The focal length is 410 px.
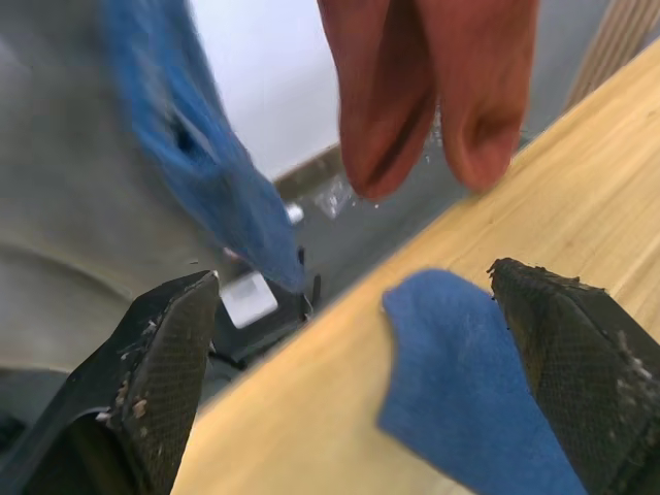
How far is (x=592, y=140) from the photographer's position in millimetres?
301

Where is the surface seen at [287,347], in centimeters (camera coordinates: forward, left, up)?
(22.6, 2.3, -5.7)

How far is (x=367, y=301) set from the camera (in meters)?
0.237

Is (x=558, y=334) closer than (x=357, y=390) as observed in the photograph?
Yes

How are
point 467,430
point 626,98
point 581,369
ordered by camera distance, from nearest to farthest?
point 581,369, point 467,430, point 626,98

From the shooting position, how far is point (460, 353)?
0.210m

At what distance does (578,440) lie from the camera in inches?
2.76

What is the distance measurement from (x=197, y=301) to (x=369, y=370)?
149mm

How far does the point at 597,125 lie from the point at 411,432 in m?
0.272

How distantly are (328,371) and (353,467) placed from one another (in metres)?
0.048

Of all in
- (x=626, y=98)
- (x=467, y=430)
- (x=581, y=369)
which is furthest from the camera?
(x=626, y=98)

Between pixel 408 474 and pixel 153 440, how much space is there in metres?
0.156

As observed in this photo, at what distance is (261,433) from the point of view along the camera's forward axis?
0.203 metres

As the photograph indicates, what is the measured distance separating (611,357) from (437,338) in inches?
6.12

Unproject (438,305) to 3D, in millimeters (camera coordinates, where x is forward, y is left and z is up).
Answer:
(223, -60, -33)

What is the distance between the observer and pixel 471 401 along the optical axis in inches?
7.84

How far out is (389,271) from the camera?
0.245 m

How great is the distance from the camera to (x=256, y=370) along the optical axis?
220 millimetres

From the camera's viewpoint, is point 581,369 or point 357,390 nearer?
point 581,369

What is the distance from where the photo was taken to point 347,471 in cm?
18.9

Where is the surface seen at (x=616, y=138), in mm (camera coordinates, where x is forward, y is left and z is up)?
(300, -214, 79)

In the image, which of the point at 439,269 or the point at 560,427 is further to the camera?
the point at 439,269
